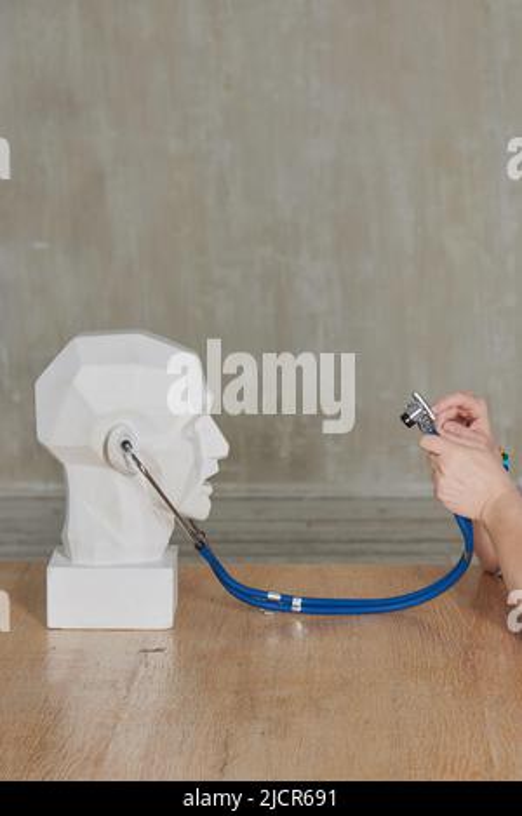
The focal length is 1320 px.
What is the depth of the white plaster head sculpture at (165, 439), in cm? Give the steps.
Edges: (131, 331), (131, 563)
Actual span ≈ 35.0 cm
Span in the image = 563 − 331 = 232 px
Distance from the camera = focal length × actual span ÷ span in the image = 1320 × 35.0 ÷ 232 = 199.1 cm
